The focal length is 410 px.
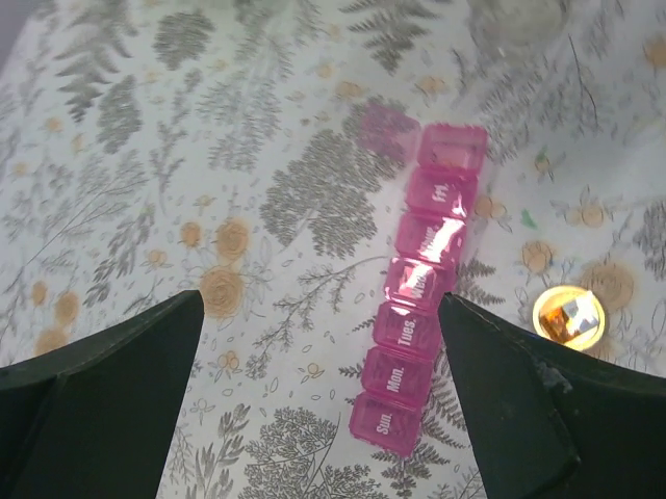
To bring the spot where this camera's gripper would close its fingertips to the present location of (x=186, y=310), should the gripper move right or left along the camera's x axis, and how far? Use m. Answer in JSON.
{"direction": "left", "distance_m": 0.044}

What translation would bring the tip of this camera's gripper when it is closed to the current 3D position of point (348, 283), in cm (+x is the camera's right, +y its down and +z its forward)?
(1.7, 0.3, 13.2)

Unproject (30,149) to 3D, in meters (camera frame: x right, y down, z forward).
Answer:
(-0.295, -0.104, 0.404)

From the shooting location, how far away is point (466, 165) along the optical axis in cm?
24.4

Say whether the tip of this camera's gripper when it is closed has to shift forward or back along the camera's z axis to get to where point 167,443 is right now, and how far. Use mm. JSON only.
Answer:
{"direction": "back", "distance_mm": 31}

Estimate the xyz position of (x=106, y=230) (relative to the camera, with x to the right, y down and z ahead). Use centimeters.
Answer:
(-19.3, -2.0, 35.8)

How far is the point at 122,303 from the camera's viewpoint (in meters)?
0.342

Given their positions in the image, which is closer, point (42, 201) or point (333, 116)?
point (333, 116)

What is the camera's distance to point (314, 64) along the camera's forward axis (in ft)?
1.021

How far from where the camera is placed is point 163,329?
11.5 centimetres

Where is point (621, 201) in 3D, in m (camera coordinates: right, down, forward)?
(0.172, -0.030, 0.234)

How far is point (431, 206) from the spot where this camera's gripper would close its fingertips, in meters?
0.126

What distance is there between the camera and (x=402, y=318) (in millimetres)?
244

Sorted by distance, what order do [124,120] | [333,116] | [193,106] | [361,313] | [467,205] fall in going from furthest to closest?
[124,120] > [193,106] > [333,116] > [361,313] > [467,205]

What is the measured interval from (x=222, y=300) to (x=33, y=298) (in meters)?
0.204

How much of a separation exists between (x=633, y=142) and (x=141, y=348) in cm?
27.8

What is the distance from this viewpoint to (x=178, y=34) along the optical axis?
360mm

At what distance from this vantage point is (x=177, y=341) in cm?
12.5

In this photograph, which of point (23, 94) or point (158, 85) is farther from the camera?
point (23, 94)

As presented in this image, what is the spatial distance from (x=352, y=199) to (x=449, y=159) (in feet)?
0.233

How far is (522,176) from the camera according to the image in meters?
0.253

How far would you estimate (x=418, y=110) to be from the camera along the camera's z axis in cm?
28.0

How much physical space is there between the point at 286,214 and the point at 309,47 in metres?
0.133

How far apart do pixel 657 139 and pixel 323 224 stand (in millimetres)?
207

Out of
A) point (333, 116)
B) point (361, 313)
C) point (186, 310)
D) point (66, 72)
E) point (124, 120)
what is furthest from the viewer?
point (66, 72)

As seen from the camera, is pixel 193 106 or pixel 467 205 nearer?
pixel 467 205

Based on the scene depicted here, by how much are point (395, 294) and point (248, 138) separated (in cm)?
17.3
